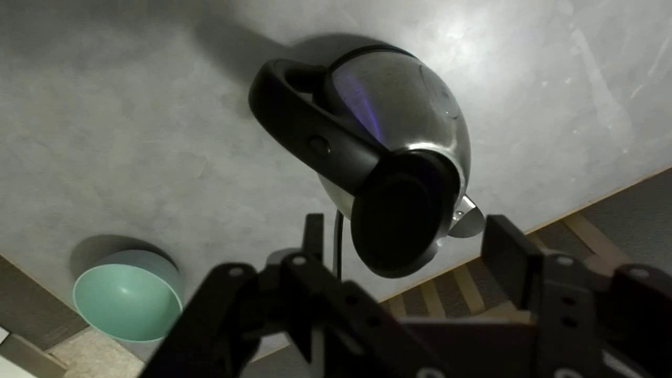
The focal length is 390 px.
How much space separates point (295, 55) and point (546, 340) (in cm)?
42.7

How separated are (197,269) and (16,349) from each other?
66.50 inches

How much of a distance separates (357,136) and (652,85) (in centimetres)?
43.4

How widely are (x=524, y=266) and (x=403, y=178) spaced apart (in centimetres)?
13.4

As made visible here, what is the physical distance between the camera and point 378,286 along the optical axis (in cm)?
62.8

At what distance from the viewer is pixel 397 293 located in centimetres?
63.7

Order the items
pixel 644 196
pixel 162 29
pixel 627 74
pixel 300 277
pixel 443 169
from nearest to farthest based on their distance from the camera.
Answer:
pixel 300 277
pixel 443 169
pixel 162 29
pixel 627 74
pixel 644 196

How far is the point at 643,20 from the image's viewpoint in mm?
437

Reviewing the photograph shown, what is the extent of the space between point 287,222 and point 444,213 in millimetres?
338

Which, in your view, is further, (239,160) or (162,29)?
(239,160)

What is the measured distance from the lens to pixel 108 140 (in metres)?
0.497

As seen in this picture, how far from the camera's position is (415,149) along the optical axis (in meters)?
0.276

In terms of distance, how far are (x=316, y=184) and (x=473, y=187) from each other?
219 mm

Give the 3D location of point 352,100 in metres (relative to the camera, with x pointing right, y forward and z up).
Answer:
(0.013, 0.329, 0.077)

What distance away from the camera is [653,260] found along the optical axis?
0.484 metres

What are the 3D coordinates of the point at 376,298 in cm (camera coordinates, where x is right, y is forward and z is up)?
(6.6, 64.2, -17.9)

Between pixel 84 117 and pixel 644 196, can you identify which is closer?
pixel 84 117

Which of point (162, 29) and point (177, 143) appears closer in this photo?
point (162, 29)

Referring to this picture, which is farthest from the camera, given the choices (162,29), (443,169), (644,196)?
(644,196)

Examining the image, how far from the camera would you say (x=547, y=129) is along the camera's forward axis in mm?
499

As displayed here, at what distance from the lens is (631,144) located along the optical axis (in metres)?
0.510

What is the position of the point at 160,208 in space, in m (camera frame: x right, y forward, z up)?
(-0.250, 0.548, -0.024)

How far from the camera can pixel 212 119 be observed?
486mm
